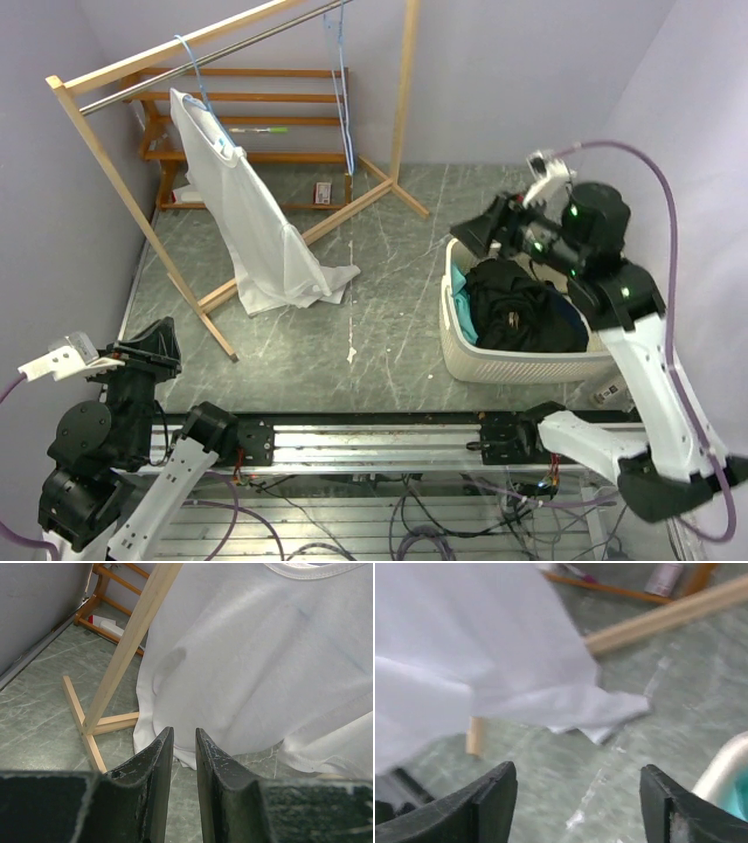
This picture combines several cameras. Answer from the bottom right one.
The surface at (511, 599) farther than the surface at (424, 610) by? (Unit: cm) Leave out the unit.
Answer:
13.3
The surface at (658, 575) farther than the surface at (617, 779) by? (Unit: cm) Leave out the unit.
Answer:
10.6
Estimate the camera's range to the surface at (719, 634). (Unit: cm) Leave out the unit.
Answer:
55.0
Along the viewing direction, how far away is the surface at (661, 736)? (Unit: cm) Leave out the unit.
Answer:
52.4
